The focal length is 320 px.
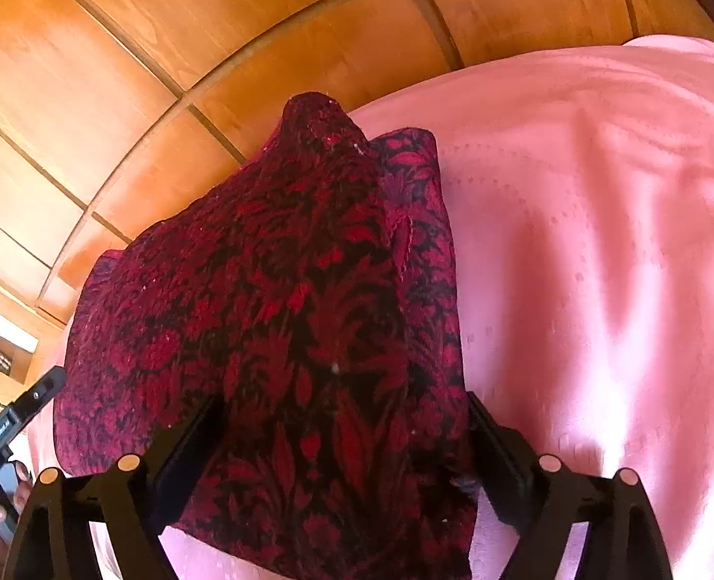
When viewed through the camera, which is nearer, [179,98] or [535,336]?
[535,336]

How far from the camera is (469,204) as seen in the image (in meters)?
0.192

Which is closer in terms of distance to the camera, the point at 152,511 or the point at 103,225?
the point at 152,511

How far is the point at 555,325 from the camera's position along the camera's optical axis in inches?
4.97

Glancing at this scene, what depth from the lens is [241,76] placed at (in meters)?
0.443

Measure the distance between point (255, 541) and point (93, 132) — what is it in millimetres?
751

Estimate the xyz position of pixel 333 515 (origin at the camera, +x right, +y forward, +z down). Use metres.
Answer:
(-0.006, 0.075, 0.064)

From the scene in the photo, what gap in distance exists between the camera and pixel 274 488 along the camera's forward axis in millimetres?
88

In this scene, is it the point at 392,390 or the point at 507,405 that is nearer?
the point at 392,390

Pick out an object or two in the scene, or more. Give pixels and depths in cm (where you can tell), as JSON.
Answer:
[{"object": "pink bedsheet", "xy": [596, 279]}, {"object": "dark red floral cloth garment", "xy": [285, 305], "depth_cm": 11.2}]

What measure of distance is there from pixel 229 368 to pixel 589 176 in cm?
23.2

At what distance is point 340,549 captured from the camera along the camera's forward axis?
0.229 feet

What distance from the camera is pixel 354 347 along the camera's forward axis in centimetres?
9.1

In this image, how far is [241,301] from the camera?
0.129m

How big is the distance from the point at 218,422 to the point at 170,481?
37mm

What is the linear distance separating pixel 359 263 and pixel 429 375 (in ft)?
0.148

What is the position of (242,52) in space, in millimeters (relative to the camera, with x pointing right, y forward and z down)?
(-184, 408, -412)

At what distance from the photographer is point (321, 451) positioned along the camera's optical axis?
0.083 meters
